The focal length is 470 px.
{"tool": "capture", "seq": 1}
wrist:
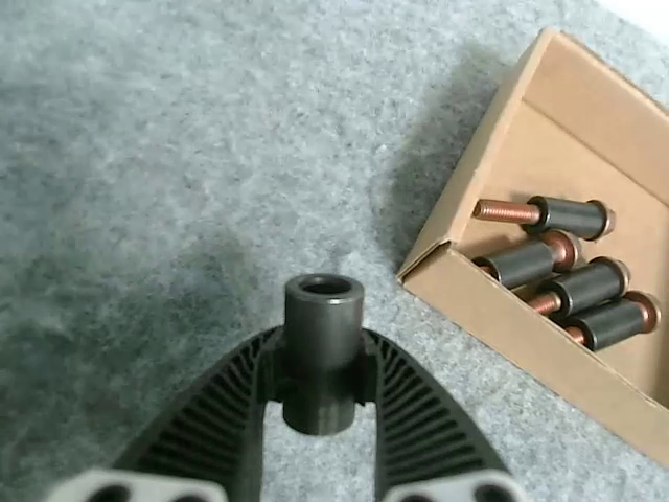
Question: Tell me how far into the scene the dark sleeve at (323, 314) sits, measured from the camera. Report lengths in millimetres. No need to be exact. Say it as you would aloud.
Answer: One hundred six millimetres

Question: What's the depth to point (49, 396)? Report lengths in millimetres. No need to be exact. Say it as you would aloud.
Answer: One hundred thirty-four millimetres

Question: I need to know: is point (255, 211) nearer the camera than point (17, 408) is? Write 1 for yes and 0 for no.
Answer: 0

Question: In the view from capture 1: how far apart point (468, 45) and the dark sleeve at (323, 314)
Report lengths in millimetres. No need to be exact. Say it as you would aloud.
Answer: Two hundred twenty-eight millimetres

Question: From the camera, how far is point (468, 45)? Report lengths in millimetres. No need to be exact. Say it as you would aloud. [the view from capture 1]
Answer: Two hundred seventy-five millimetres

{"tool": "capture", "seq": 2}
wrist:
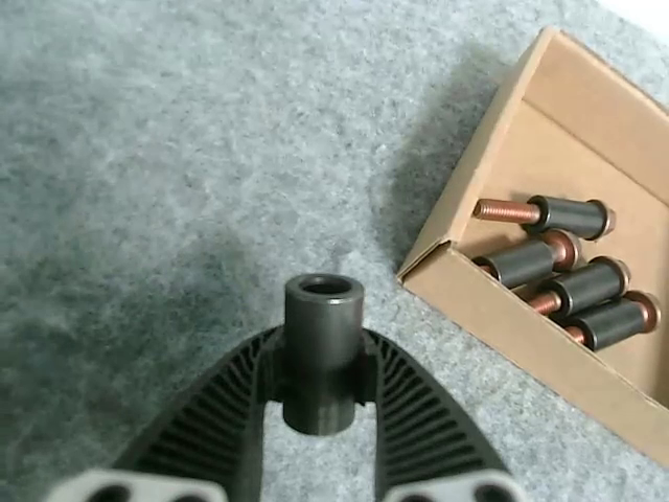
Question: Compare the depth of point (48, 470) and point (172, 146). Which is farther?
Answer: Point (172, 146)

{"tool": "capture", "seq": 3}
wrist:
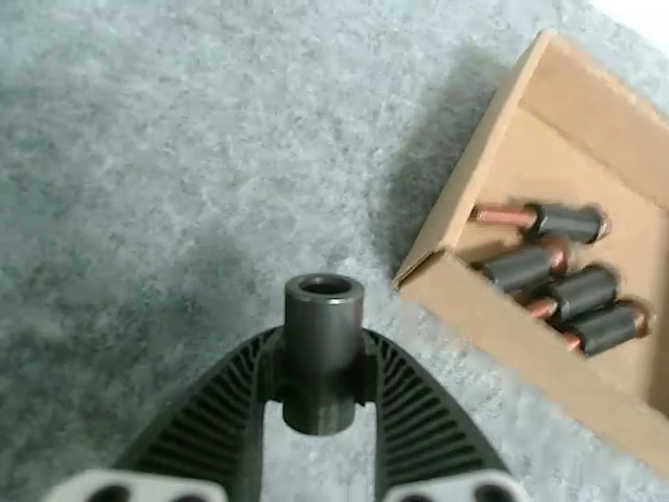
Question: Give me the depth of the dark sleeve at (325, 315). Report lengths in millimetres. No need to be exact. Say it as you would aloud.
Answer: One hundred seven millimetres

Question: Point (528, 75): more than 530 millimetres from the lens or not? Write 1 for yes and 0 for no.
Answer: 0

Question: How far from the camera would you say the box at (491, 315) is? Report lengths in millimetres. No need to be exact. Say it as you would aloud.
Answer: One hundred seventy-three millimetres

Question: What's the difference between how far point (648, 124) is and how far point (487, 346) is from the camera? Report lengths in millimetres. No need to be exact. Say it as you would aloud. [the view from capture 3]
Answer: Fifty-six millimetres

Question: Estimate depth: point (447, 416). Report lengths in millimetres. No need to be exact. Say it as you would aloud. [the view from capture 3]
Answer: Ninety-one millimetres

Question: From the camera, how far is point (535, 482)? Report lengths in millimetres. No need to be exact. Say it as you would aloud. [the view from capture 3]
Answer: One hundred eighty-one millimetres

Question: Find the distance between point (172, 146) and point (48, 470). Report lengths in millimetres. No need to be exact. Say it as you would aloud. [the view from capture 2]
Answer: One hundred thirteen millimetres

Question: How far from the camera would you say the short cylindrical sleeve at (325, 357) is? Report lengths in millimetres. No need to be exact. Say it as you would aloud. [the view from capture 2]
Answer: One hundred nine millimetres

